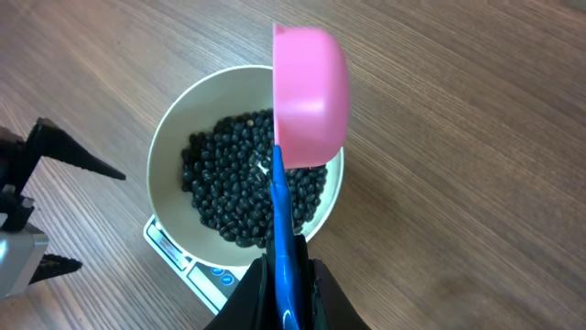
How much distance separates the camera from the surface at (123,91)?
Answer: 41.4 cm
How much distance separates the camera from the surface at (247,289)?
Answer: 7.1 cm
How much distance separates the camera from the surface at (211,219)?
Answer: 28.1 cm
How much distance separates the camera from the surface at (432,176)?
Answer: 29.8 cm
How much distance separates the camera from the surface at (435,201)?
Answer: 29.3 cm
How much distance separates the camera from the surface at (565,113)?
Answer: 28.3 cm
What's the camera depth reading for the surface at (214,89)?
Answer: 27.5 cm
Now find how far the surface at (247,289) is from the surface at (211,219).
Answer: 22.0 cm
